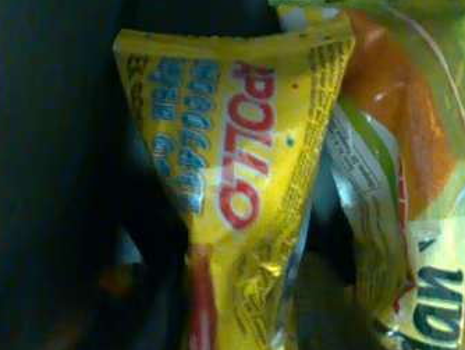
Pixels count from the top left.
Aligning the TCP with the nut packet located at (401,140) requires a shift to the right.
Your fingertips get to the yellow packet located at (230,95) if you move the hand 0.0 cm left, 3.7 cm up and 0.8 cm forward.
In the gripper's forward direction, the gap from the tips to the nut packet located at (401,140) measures 1.2 cm.
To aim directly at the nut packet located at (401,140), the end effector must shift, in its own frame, up.
